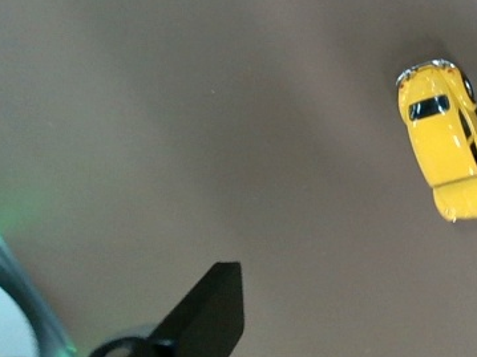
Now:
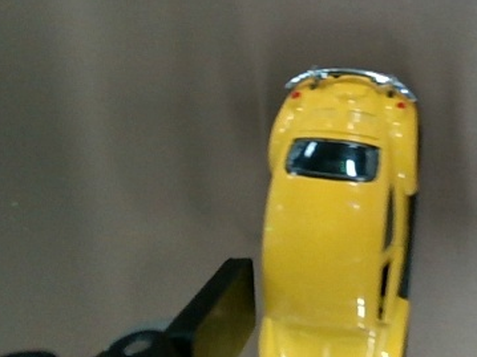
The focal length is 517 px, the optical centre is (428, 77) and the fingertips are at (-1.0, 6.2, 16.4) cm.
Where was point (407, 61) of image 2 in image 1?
[446, 47]
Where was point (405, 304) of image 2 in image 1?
out of view
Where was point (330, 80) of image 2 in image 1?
[414, 73]
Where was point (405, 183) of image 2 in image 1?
[467, 105]
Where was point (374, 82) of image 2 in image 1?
[433, 65]
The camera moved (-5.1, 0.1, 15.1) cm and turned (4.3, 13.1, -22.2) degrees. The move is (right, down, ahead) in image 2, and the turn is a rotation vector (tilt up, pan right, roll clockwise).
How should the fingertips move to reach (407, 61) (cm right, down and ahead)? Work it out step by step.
In image 1: (446, 47)
Lens distortion: small
With the camera's turn undone = (446, 47) rotated by (-4.3, -13.1, 22.2) degrees = (332, 71)
Disparity in x = 332 − 407 = -75 px
Pixels from centre = 332 − 428 = -96 px
Depth = (focal length × move right − pixels from centre × move ahead) ÷ disparity = (517 × (-5.1) − (-96) × 15.1) ÷ (-75) = (-2636.7 − (-1449.6)) ÷ (-75) = -1187.1 ÷ (-75) = 15.8 cm
Right of the camera = (x − centre x) × depth ÷ focal length = (407 − 428) × 15.8 ÷ 517 = -0.6 cm
Down from the camera = (y − centre y) × depth ÷ focal length = (61 − 77) × 15.8 ÷ 517 = -0.5 cm
Offset = (right, down, depth) − fingertips = (-0.6, -0.5, 15.8) − (-1.0, 6.2, 16.4) = (0.4, -6.7, -0.6) cm
Between the fingers? no
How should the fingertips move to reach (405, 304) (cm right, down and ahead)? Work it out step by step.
In image 1: out of view, so can't triangulate
Depth ≈ 15.4 cm
Right of the camera = (x − centre x) × depth ÷ focal length = (405 − 428) × 15.4 ÷ 517 = -0.7 cm
Down from the camera = (y − centre y) × depth ÷ focal length = (304 − 77) × 15.4 ÷ 517 = 6.8 cm
Offset = (right, down, depth) − fingertips = (-0.7, 6.8, 15.4) − (-1.0, 6.2, 16.4) = (0.3, 0.6, -1.0) cm
Between the fingers? yes
